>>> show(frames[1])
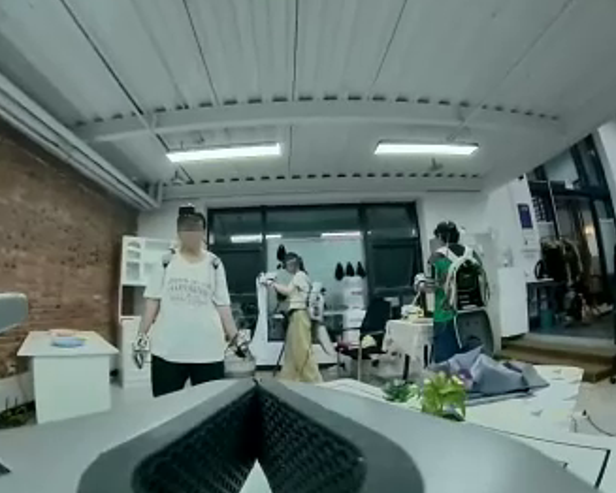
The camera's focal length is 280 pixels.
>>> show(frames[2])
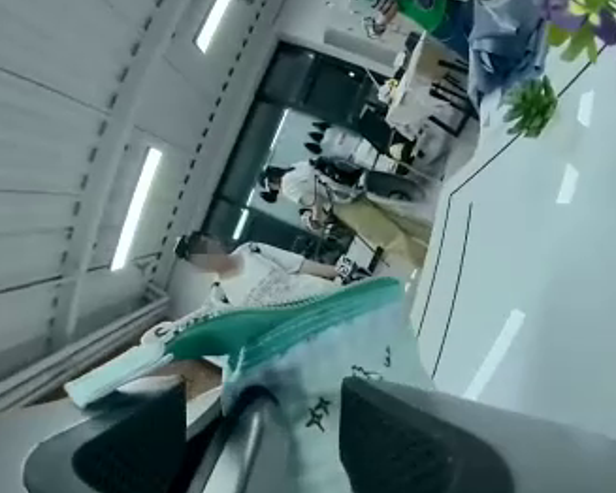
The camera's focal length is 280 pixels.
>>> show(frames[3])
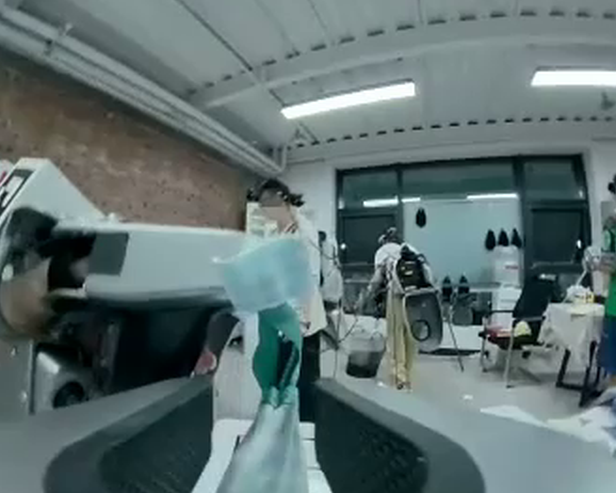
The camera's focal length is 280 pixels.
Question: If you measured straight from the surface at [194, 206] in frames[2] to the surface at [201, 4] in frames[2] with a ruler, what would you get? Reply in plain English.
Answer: Close to 2.54 meters.

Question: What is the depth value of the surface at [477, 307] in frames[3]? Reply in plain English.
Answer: The depth is 3.43 meters.

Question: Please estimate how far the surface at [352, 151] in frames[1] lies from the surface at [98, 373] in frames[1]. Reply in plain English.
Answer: Just about 3.57 meters.

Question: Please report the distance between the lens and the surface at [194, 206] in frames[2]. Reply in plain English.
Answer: It's 3.78 meters away.

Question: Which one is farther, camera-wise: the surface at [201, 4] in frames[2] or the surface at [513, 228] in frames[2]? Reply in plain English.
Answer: The surface at [201, 4] in frames[2].

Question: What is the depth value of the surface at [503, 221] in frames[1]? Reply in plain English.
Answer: Roughly 4.48 meters.

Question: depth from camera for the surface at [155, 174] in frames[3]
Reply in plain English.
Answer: The camera is 2.48 meters from the surface at [155, 174] in frames[3].

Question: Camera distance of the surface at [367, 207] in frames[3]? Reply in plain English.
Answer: The surface at [367, 207] in frames[3] sits about 4.09 meters away.

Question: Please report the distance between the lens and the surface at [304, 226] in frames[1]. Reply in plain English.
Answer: I'd estimate 4.56 meters.

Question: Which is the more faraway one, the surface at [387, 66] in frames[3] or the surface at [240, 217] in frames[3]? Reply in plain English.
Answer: The surface at [240, 217] in frames[3] is deeper.

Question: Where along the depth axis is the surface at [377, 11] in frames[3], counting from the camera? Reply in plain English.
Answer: The depth is 1.73 meters.

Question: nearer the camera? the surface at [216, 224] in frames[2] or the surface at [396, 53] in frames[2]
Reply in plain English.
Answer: Closer: the surface at [396, 53] in frames[2]

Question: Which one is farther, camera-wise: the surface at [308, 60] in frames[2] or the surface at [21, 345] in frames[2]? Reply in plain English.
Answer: My answer is the surface at [308, 60] in frames[2].

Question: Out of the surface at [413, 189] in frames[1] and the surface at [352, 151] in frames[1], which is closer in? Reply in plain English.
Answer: The surface at [352, 151] in frames[1], by the look of it.

